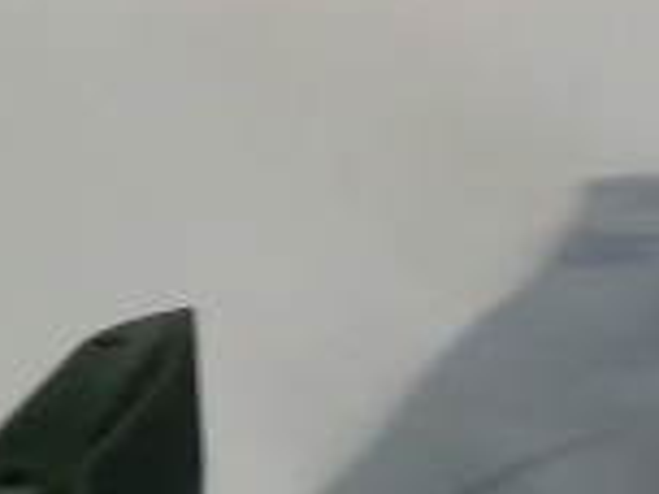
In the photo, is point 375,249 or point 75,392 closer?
point 75,392

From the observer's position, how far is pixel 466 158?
266 millimetres

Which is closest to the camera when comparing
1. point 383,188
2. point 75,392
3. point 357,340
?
point 75,392

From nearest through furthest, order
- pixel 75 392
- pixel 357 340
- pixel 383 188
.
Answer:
pixel 75 392, pixel 357 340, pixel 383 188

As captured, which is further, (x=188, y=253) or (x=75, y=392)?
(x=188, y=253)

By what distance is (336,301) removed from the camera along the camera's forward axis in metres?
0.247

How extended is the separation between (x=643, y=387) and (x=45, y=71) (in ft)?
0.740

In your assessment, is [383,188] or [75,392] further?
[383,188]

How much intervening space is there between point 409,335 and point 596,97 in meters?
0.091

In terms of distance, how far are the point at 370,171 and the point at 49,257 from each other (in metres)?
0.096

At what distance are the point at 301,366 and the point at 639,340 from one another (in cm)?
8.3

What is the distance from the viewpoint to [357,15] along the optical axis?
31.2 cm

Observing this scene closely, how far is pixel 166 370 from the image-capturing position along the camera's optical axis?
9.1cm

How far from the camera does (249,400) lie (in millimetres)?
236

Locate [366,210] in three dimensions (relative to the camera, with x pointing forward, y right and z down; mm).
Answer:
(263, 11, -10)

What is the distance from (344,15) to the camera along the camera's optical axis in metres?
0.313

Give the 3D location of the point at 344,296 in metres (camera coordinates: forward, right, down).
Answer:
(0.248, 0.005, 0.013)

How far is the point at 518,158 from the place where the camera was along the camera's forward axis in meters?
0.261

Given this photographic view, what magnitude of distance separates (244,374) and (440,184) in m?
0.075

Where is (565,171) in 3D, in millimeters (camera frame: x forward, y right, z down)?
(255, 65, -20)

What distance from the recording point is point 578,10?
29.0 centimetres

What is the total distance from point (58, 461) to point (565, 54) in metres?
0.239

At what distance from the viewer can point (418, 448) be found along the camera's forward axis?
0.215 meters
